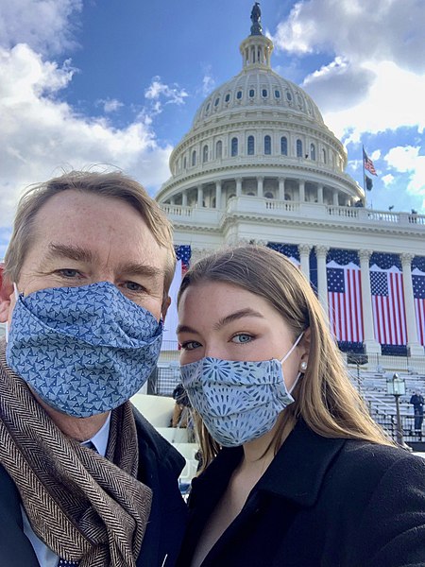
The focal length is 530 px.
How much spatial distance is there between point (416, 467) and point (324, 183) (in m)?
55.3

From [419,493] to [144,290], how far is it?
1.29 m

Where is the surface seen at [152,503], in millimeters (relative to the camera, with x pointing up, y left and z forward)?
(-887, 242, 2121)

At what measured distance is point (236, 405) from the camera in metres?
2.54

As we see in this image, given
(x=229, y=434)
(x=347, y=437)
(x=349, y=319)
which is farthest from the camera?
(x=349, y=319)

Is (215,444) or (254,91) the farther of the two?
(254,91)

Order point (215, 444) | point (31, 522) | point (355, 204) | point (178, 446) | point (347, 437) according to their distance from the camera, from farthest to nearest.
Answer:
point (355, 204), point (178, 446), point (215, 444), point (347, 437), point (31, 522)

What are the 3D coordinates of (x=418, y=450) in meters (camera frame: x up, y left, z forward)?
(-4.70, -5.82, 14.82)

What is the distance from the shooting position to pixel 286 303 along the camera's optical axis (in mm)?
2523

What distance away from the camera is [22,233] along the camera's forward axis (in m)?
2.19

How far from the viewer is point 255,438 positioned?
8.27 ft

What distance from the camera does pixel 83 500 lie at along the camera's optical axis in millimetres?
1811

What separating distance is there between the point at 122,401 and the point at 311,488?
78cm

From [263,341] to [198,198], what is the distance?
175 ft

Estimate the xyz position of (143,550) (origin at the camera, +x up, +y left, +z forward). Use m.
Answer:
(-0.98, 0.26, 1.94)

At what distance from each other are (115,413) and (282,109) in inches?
2462

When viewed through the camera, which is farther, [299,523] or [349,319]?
[349,319]

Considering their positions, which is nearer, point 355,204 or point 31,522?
point 31,522

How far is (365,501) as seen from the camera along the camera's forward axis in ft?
5.76

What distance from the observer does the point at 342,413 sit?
92.0 inches

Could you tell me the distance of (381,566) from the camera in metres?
1.56

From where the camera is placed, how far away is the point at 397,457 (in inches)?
71.2

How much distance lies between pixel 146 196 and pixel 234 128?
195ft
